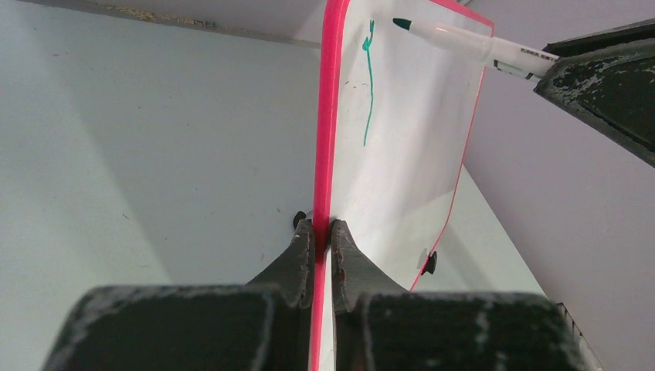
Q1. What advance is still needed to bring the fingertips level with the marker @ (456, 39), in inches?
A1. around 1.7 in

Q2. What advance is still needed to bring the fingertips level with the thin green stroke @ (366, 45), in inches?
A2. around 2.0 in

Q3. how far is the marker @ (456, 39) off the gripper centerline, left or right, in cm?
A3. right: 5.0 cm

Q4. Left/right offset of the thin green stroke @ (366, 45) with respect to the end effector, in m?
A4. right: 0.017 m

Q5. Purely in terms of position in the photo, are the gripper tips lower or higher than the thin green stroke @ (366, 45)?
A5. lower

